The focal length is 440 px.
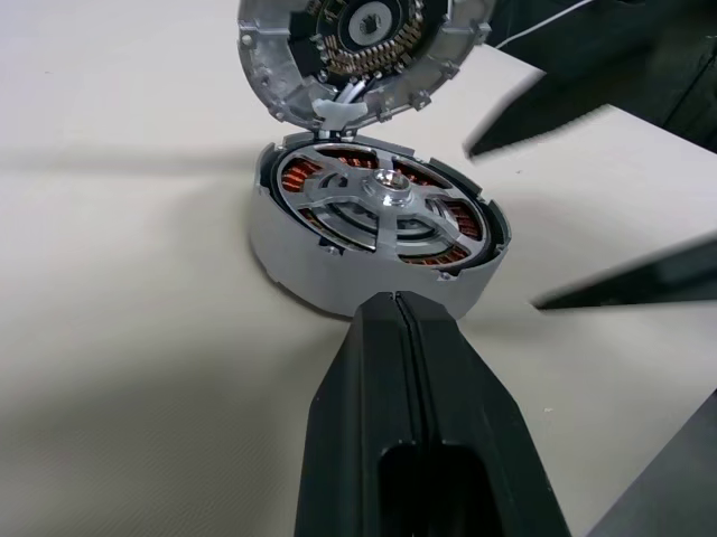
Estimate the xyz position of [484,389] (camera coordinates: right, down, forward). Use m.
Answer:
(0.019, 0.018, 0.066)

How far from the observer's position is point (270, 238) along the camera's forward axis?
140mm

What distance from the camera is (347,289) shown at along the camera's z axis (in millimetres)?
134

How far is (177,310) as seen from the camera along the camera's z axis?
126 millimetres

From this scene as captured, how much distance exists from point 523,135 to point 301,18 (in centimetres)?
8.1

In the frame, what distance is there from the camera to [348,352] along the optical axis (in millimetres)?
75

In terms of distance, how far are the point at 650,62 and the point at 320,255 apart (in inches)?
3.99

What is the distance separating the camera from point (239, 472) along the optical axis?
9.6cm

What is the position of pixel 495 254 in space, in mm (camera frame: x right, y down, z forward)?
(47, -6, 149)

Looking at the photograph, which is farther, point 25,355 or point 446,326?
point 25,355

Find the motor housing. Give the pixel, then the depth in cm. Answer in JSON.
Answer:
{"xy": [300, 263], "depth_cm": 13.5}

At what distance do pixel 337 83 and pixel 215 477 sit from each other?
13.5 cm

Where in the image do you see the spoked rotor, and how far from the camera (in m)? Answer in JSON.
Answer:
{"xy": [385, 208], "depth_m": 0.148}

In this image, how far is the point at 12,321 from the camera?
11.0cm

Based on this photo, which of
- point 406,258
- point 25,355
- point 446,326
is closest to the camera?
point 446,326

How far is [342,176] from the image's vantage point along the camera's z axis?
157mm

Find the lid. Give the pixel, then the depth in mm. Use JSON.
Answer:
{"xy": [359, 44], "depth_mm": 151}

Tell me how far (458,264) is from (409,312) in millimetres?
63

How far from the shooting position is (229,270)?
0.482ft

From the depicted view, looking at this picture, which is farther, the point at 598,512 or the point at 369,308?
the point at 598,512
